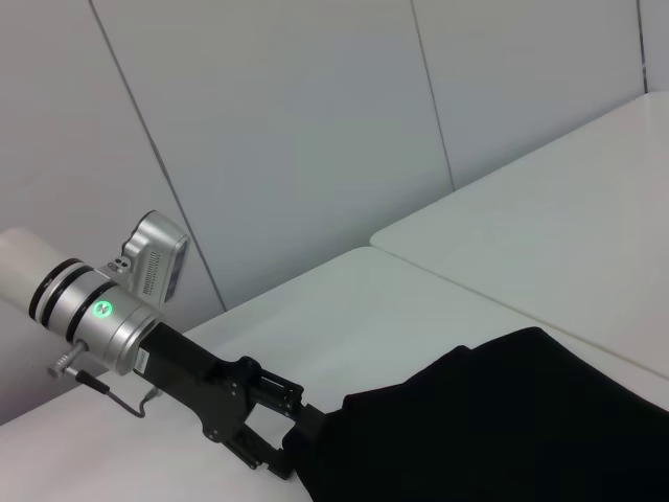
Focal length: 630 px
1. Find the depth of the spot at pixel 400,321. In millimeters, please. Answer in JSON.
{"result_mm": 659}
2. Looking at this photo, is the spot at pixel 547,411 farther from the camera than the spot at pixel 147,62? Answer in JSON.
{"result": false}
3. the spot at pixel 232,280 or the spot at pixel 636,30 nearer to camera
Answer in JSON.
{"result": "spot at pixel 232,280"}
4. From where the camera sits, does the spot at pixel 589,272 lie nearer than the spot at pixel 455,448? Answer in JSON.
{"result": false}
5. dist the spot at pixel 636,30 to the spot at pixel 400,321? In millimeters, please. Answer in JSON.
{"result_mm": 670}
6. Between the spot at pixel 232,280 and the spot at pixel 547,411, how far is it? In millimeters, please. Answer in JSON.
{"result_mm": 498}
